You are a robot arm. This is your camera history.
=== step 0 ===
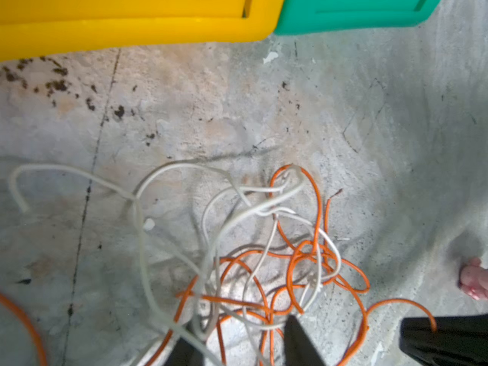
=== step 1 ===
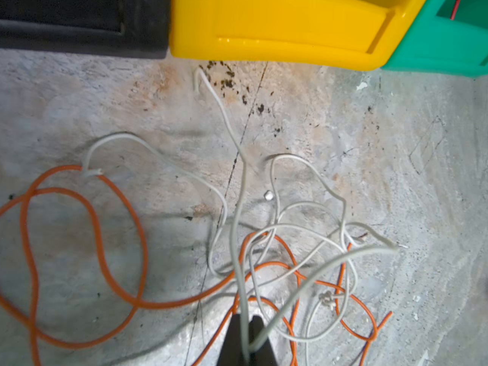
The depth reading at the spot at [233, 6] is 4 inches.
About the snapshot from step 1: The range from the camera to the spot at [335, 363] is 6 inches.
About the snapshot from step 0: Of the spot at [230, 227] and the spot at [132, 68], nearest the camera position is the spot at [132, 68].
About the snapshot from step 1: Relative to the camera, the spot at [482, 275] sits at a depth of 9 inches.
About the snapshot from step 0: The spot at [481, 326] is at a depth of 5 inches.
